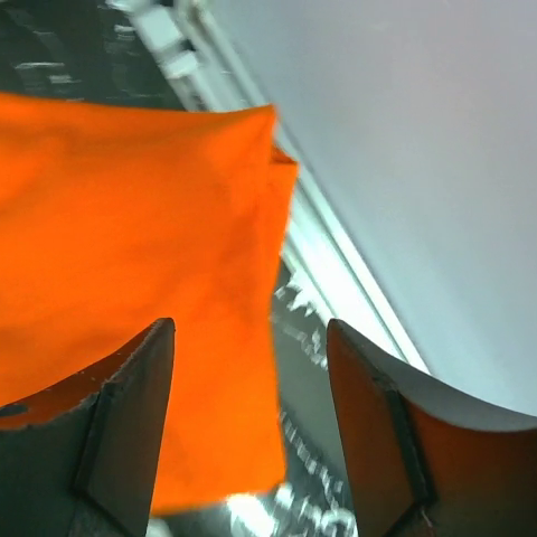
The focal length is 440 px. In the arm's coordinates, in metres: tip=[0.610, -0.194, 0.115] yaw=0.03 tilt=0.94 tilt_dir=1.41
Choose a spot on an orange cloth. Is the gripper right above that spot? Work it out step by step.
Orange cloth: at (56, 226)
Spot straight below the gripper: (207, 316)
Gap right in the image ~ -0.078 m
Gap up in the image ~ 0.046 m
Image right, in the arm's axes = (cos(yaw), sin(yaw)) = (cos(0.03), sin(0.03)) = (1.000, 0.030)
Image up, in the arm's axes = (-sin(yaw), cos(yaw)) = (-0.030, 1.000)
Move = gap right * image right + gap up * image up = -0.078 * (1.000, 0.030) + 0.046 * (-0.030, 1.000) = (-0.079, 0.044) m
Goal = tip + move = (0.610, -0.194) + (-0.079, 0.044) = (0.531, -0.150) m
Length of the move = sqrt((-0.079)**2 + 0.044**2) = 0.090 m
Lined up (within 0.02 m)? 0.090 >= 0.02, so no
